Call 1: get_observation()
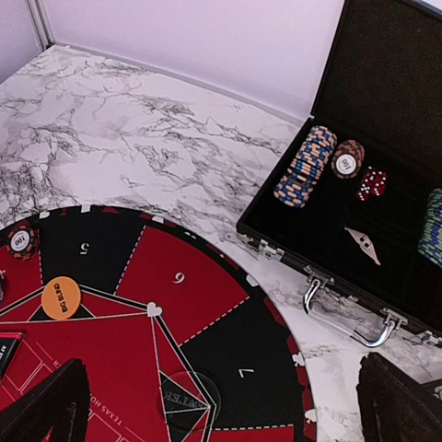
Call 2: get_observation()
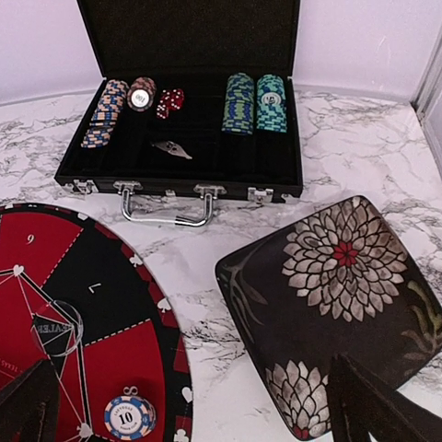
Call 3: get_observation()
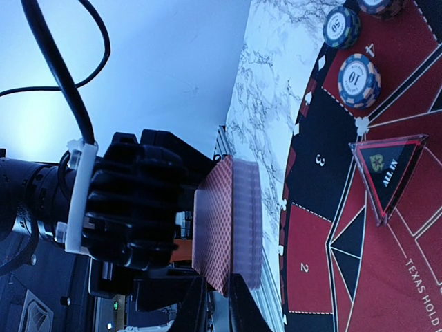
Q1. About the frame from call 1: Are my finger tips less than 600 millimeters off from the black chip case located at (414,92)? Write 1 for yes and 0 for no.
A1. 1

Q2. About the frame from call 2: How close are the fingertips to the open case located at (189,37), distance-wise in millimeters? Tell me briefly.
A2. The gap is 435 millimeters.

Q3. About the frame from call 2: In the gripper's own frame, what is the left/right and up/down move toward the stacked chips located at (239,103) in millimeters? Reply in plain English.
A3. 65 millimeters right and 51 millimeters up in the gripper's own frame.

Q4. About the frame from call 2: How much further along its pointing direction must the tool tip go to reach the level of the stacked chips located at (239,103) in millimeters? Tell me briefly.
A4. That'd be 353 millimeters.

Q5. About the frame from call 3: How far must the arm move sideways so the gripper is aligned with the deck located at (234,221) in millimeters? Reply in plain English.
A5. 8 millimeters right to line up with the deck located at (234,221).

